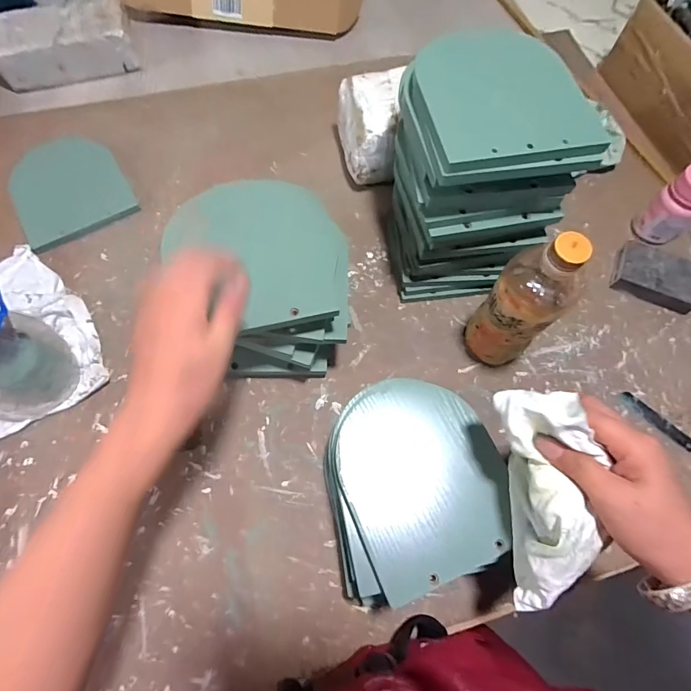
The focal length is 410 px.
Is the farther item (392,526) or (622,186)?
(622,186)

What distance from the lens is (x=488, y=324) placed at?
439mm

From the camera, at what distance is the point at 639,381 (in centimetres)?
50.8

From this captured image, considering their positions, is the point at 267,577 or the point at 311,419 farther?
the point at 311,419

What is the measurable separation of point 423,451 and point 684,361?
39.2cm

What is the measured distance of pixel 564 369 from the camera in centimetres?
51.1

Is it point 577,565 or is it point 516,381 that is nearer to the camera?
point 577,565

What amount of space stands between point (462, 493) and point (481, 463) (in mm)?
33

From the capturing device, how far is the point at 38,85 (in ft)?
2.189

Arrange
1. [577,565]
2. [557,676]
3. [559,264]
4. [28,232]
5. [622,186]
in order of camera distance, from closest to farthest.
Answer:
[577,565]
[559,264]
[28,232]
[622,186]
[557,676]

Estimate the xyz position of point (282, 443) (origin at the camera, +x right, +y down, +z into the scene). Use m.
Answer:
(-0.072, 0.112, 0.462)

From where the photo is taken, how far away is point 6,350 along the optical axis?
0.425m

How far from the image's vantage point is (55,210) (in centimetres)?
56.4

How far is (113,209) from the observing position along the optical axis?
0.568 metres

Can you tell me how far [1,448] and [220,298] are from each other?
366mm

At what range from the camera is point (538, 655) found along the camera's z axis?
1095mm

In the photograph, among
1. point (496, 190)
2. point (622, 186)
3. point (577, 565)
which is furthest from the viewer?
point (622, 186)

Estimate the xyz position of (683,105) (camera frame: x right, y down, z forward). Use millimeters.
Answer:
(525, -373, 631)

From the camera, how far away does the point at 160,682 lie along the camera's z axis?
1.230 feet

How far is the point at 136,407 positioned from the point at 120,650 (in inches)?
11.31

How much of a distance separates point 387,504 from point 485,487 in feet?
0.295

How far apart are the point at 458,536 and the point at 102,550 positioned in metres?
0.273

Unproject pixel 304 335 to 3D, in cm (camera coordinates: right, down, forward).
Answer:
(-4.1, -1.0, 40.6)
